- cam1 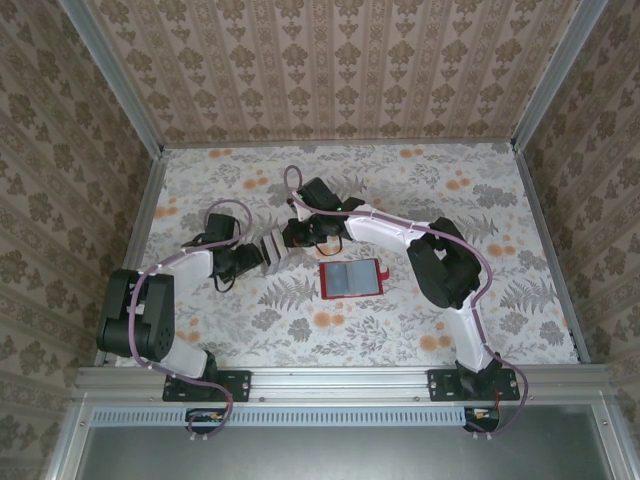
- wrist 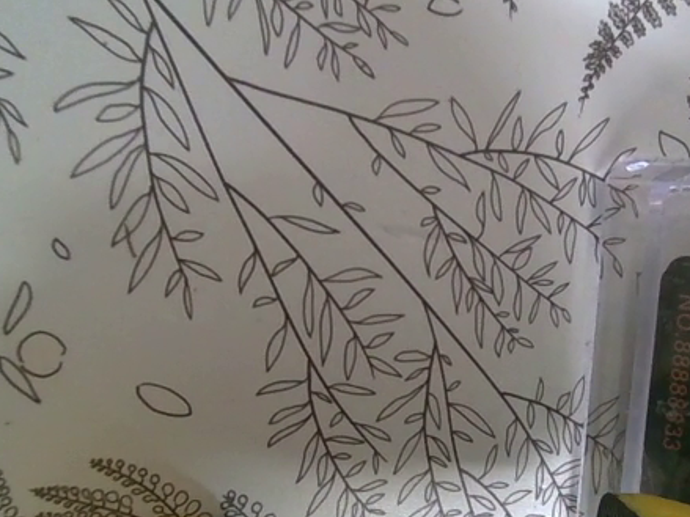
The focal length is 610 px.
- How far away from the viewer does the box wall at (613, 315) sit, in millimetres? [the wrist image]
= 101
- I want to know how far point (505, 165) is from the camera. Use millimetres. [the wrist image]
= 94
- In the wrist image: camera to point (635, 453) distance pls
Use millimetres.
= 101
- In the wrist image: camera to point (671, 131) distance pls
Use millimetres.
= 99
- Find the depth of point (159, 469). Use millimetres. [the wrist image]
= 87
